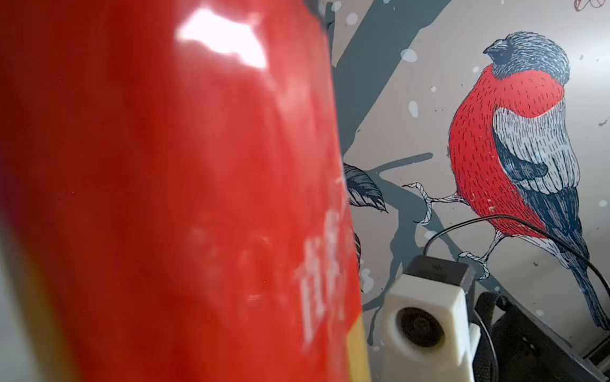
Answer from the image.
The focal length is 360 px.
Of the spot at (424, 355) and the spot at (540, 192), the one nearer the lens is the spot at (424, 355).
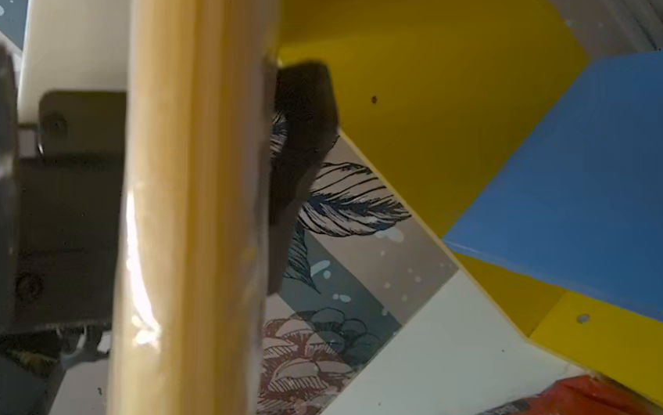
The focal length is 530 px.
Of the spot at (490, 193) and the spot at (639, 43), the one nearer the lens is the spot at (490, 193).
